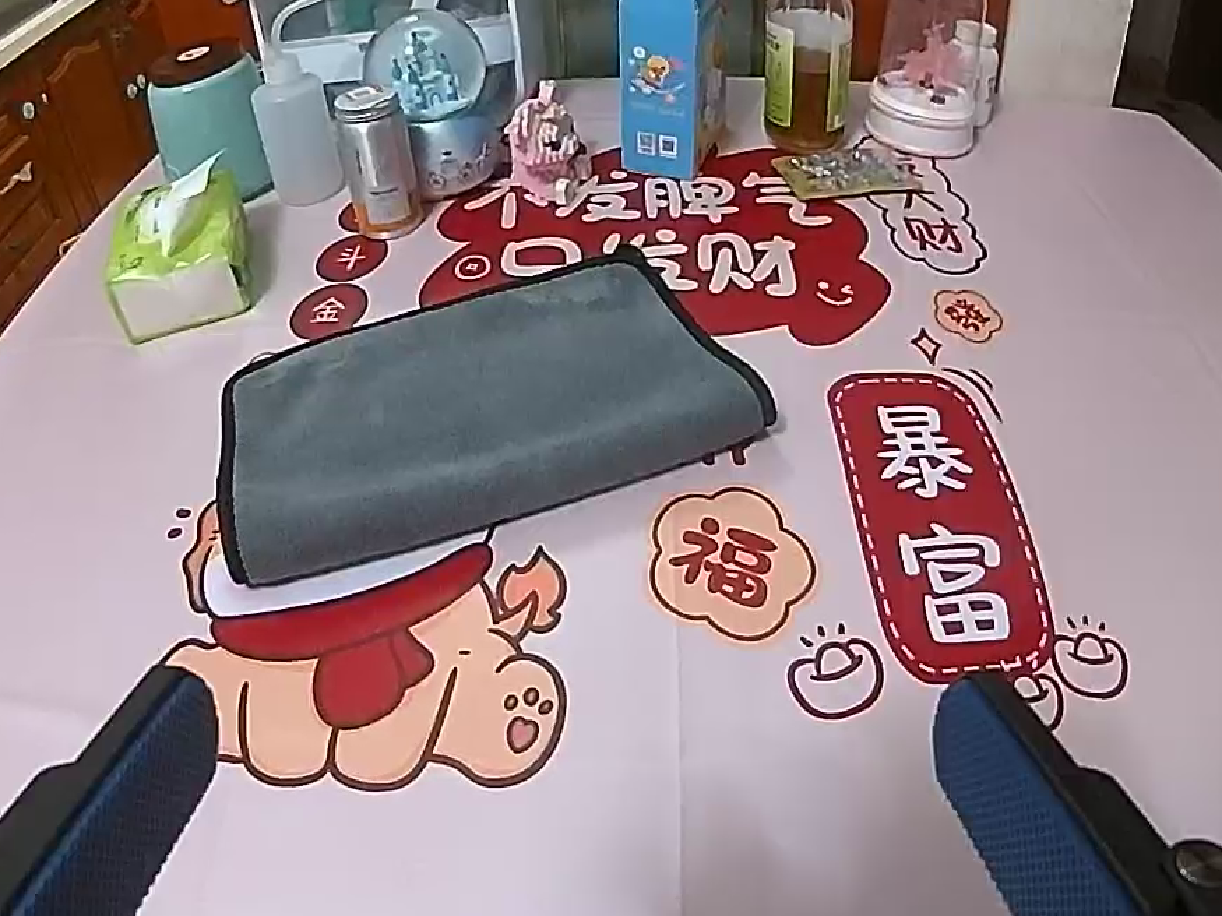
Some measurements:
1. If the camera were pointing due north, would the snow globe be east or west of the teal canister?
east
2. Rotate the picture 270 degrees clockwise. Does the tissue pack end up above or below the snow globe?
below
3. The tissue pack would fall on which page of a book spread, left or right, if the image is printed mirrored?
right
